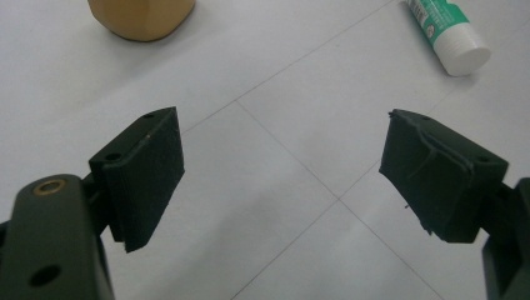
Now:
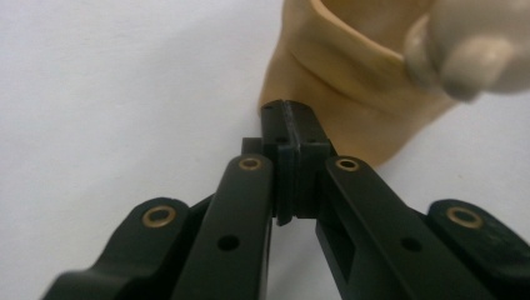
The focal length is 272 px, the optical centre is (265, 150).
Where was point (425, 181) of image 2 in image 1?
[272, 16]
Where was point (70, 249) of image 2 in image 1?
[68, 46]
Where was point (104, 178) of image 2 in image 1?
[90, 22]
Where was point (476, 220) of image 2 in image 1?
on the gripper
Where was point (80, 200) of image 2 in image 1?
[76, 30]
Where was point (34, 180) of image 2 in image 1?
[52, 24]
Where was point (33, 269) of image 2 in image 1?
[48, 53]
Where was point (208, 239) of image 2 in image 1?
on the gripper
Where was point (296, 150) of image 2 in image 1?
moved
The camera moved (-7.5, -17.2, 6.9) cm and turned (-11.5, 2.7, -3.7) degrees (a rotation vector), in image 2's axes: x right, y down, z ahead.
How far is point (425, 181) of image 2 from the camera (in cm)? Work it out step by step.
Same point in image 1: (272, 16)
Lens distortion: small
Corrected for the turn = (272, 16) rotated by (11.5, -2.7, 3.7) degrees = (271, -60)
Disparity in y = -60 - 181 = -241 px
Pixels from centre = -60 - 150 = -210 px
Depth = (focal length × move down - pixels from centre × move ahead) / disparity = (272 × (-17.2) - (-210) × 6.9) / (-241) = (-4678.4 - (-1449)) / (-241) = -3229.4 / (-241) = 13.4 cm
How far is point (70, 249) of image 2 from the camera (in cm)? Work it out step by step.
Same point in image 1: (68, 46)
Lens distortion: small
Corrected for the turn = (68, 46) rotated by (11.5, -2.7, 3.7) degrees = (34, -44)
Disparity in y = -44 - 249 = -293 px
Pixels from centre = -44 - 150 = -194 px
Depth = (focal length × move down - pixels from centre × move ahead) / disparity = (272 × (-17.2) - (-194) × 6.9) / (-293) = (-4678.4 - (-1338.6)) / (-293) = -3339.8 / (-293) = 11.4 cm
